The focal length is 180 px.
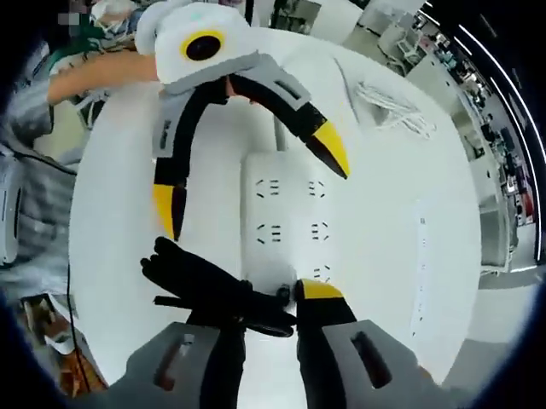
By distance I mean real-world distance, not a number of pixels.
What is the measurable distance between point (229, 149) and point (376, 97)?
305 millimetres

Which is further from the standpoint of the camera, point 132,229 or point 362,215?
point 362,215

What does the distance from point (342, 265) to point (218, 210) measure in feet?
0.557

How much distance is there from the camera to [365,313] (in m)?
0.201

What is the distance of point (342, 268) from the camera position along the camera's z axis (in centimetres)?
21.0

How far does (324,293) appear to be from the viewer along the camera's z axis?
0.091 m

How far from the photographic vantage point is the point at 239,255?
19.7cm

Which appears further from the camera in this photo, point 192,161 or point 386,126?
point 386,126

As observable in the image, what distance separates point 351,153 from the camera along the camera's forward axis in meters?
0.251

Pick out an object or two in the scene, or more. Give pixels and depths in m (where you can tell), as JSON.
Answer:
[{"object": "power strip", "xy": [290, 213]}, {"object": "black cable", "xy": [214, 290]}, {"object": "desk", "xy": [401, 256], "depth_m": 0.228}]

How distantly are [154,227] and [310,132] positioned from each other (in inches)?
7.64

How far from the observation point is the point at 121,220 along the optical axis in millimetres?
171

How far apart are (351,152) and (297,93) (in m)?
0.179

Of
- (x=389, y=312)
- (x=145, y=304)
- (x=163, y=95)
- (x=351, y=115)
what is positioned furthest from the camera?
(x=351, y=115)

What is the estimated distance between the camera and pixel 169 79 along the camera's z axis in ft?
0.276

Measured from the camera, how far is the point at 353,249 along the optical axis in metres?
0.218

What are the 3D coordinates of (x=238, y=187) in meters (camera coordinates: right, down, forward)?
(-0.040, -0.019, 0.212)

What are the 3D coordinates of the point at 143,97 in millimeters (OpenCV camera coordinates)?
(-215, -179, 205)
